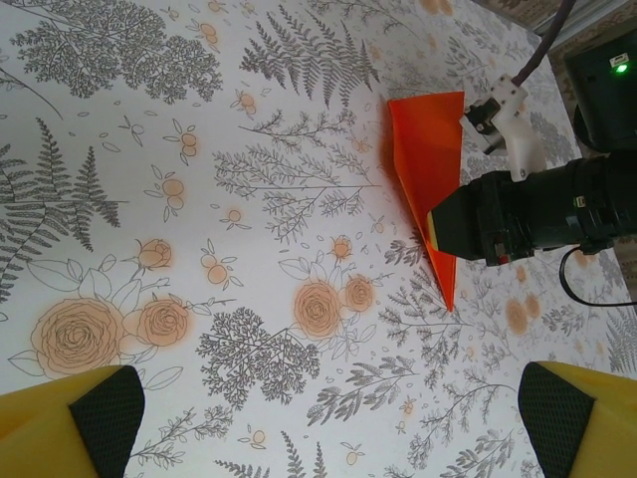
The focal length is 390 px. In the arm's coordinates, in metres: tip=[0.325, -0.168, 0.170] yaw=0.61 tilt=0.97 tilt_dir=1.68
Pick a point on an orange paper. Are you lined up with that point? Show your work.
Orange paper: at (428, 129)
Spot straight below the gripper: (169, 384)
Error right in the image ≈ 0.215 m
Error up in the image ≈ 0.236 m
Image right, in the arm's axes = (cos(yaw), sin(yaw)) = (cos(0.61), sin(0.61)) = (0.820, 0.573)
Image up, in the arm's axes = (-sin(yaw), cos(yaw)) = (-0.573, 0.820)
Move = error right × image right + error up × image up = 0.215 × (0.820, 0.573) + 0.236 × (-0.573, 0.820) = (0.041, 0.317) m
Goal = tip + move = (0.325, -0.168) + (0.041, 0.317) = (0.366, 0.149) m
Distance to move = √(0.041² + 0.317²) = 0.320 m
Lined up (within 0.02 m)? 0.320 ≥ 0.02, so no
